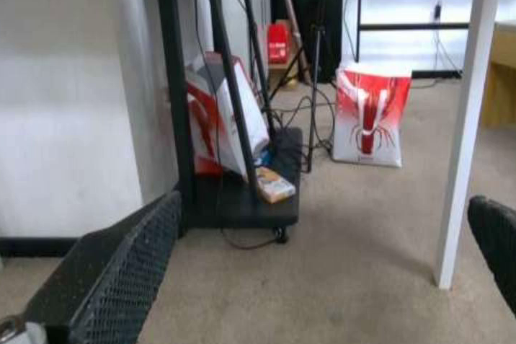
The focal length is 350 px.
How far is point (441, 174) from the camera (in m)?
1.436
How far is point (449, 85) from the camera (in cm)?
265.9
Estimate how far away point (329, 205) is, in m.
1.238
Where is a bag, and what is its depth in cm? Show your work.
Position in the image: (372, 95)
Edges: (336, 111), (400, 118)
Span in pixels = √((400 - 336)² + (118 - 111)²) = 64 px
Real span ≈ 25.9 cm
Depth = focal length · real span / span in pixels = 350 · 25.9 / 64 = 141.6 cm
